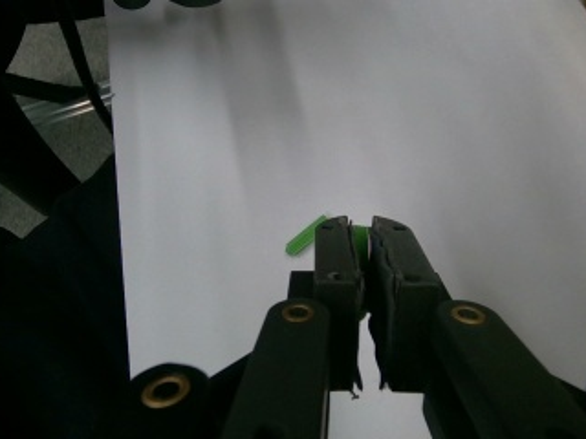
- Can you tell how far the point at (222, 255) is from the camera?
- Roughly 0.205 m.
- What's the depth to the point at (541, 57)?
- Roughly 0.199 m.
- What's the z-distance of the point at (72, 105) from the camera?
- Roughly 1.210 m.
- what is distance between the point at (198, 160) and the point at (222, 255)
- Roughly 0.059 m.
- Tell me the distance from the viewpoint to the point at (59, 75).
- Roughly 1.237 m.
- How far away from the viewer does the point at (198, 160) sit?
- Roughly 0.229 m.
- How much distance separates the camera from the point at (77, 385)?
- Roughly 0.254 m.
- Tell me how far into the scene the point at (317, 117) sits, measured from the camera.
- Roughly 0.219 m.
